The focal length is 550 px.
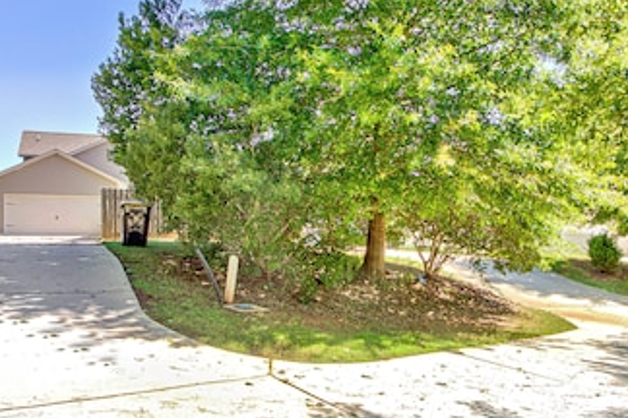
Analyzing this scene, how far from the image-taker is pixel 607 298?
15710mm

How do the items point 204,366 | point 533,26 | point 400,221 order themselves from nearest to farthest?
point 204,366
point 533,26
point 400,221

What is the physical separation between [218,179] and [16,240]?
31.2ft

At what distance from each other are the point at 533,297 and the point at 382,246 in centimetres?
525

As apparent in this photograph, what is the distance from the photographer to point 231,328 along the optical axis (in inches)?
307

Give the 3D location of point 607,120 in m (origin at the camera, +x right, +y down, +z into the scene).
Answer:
(2.77, -0.82, 5.03)

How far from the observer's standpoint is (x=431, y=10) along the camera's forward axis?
390 inches

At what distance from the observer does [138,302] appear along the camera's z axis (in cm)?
877

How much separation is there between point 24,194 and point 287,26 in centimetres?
2310

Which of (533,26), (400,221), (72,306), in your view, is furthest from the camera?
(400,221)

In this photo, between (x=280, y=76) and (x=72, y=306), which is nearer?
(x=72, y=306)

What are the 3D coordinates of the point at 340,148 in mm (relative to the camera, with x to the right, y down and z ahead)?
(472, -1000, 9310)

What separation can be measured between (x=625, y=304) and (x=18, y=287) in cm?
1510

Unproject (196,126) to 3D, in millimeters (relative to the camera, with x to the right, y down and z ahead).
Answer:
(-2260, -1576, 11086)

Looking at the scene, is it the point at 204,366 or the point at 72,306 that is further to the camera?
the point at 72,306

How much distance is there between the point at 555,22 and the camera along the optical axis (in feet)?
32.1

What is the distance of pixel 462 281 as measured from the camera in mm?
14028

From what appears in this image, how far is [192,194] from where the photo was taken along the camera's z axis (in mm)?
9849

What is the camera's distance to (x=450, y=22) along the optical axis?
10044 millimetres

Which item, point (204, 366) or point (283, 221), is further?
point (283, 221)

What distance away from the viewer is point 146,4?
52.8 feet

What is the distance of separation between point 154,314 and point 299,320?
2223 mm

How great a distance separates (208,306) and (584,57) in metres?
7.78
